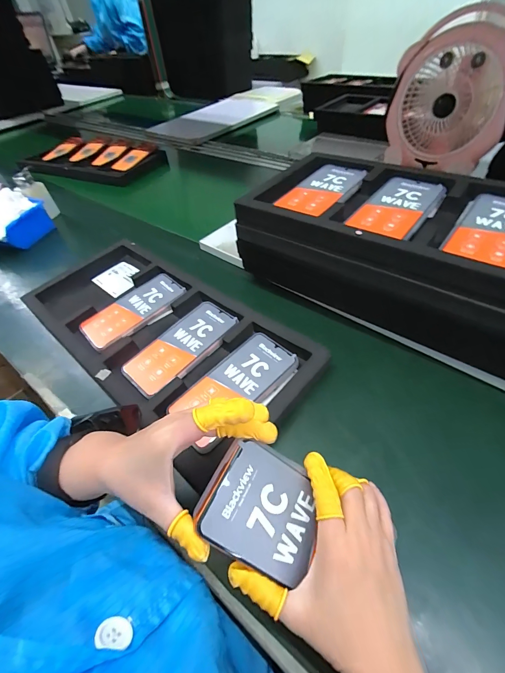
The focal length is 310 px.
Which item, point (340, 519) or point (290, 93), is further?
point (290, 93)

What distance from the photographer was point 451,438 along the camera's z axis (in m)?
0.347

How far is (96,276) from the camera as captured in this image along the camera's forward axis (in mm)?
584

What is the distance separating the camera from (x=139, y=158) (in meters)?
0.974

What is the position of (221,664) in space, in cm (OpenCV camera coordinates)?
(-1.9, 19.9, 18.8)

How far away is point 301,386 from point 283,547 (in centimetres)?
17.4

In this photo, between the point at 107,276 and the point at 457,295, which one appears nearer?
the point at 457,295

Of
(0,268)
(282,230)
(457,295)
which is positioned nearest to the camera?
(457,295)

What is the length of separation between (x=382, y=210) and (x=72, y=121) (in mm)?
1668

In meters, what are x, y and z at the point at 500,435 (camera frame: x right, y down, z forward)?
(0.269, 0.107, 0.334)

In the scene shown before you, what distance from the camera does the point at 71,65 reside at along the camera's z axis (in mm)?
2009

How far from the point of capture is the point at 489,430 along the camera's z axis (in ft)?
1.115

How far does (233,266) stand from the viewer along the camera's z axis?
578 mm

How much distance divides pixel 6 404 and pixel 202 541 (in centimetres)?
22.1

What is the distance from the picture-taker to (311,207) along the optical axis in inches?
16.90

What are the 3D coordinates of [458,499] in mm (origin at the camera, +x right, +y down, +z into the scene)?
(207, 164, 310)

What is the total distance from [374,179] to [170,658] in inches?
21.65

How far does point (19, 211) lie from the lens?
663 mm

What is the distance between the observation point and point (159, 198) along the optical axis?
1.003m

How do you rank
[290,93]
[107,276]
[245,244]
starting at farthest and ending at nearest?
[290,93]
[107,276]
[245,244]

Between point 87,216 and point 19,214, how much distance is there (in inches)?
5.95

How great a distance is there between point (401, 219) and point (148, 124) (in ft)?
4.156

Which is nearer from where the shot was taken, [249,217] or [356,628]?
[356,628]
